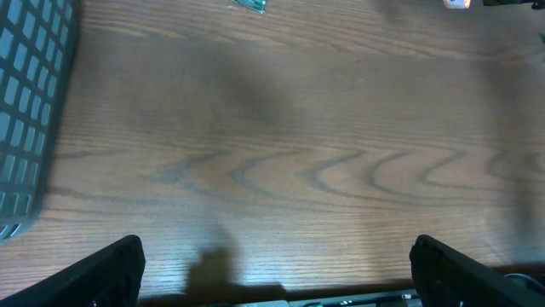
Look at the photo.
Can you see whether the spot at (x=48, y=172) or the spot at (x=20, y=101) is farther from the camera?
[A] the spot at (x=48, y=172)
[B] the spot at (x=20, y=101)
A
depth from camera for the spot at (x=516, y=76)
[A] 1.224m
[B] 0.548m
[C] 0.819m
B
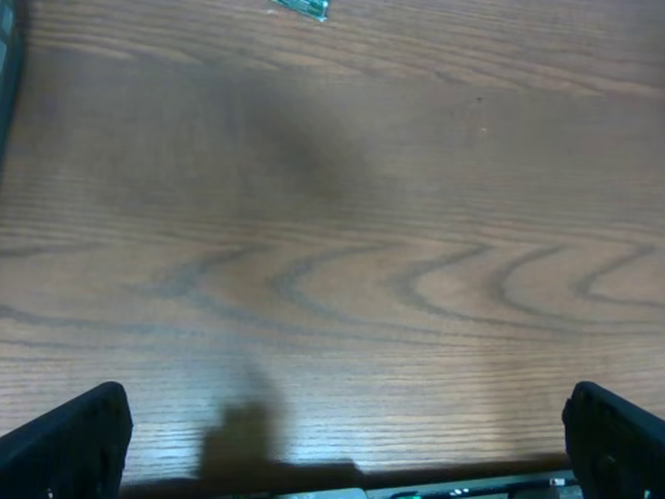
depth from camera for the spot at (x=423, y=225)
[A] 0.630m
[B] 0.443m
B
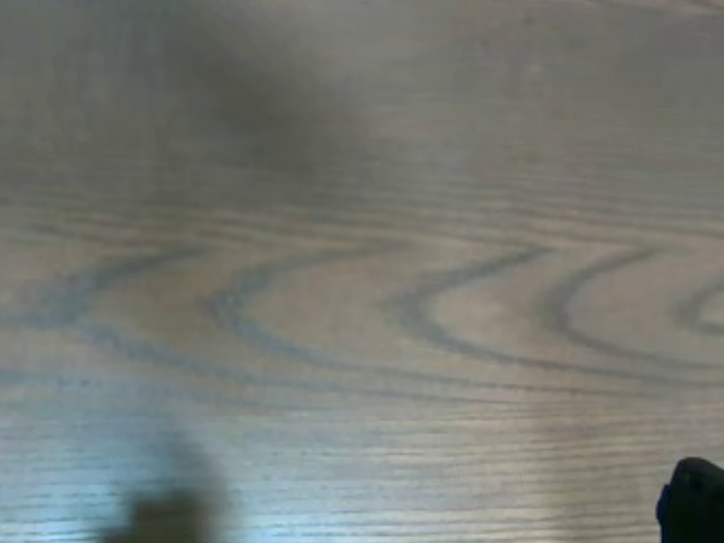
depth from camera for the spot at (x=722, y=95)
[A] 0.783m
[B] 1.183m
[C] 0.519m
C
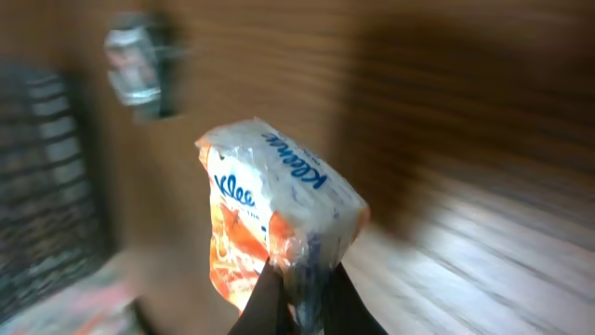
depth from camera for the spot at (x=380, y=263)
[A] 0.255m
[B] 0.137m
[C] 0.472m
B
